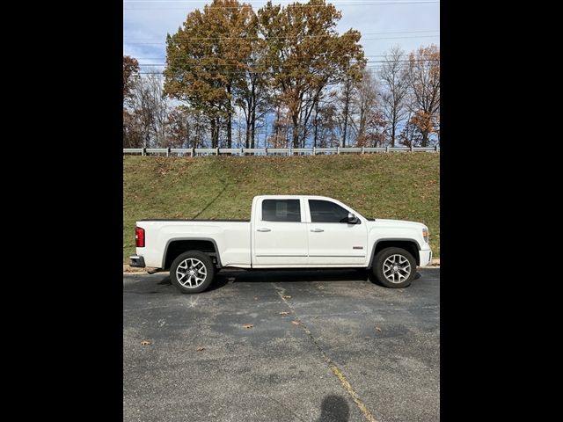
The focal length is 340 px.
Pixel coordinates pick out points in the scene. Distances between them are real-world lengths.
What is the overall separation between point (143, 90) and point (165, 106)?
279 centimetres

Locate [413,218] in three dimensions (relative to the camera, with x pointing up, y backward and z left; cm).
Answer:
(-31, -1384, -541)

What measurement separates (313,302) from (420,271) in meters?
3.84

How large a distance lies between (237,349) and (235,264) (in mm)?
2621

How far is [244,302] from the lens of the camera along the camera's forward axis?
5.79 metres

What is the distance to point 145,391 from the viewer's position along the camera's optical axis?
10.1 ft

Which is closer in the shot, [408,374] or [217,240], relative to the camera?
[408,374]

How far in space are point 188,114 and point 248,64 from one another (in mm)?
7101

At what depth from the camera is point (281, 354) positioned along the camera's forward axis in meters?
3.81

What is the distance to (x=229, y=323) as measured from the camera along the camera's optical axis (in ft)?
15.9

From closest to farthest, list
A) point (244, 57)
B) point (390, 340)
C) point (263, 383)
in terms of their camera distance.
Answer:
point (263, 383) < point (390, 340) < point (244, 57)

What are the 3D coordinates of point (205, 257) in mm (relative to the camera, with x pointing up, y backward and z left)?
(-875, -6418, 1442)

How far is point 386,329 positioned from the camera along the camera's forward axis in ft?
14.9

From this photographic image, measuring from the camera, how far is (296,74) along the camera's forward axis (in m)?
29.2

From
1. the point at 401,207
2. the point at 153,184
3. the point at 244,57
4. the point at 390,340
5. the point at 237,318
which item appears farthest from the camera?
the point at 244,57

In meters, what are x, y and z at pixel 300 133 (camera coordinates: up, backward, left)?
(7.84, -34.09, -1.90)

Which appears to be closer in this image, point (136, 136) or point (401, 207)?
point (401, 207)

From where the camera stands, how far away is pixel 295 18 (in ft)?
98.5

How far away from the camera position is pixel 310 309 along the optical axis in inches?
211

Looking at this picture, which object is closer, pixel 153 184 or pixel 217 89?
pixel 153 184

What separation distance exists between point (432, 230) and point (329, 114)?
26.4 metres

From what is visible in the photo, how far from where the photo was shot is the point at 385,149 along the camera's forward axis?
2258cm

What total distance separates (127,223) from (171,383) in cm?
1154
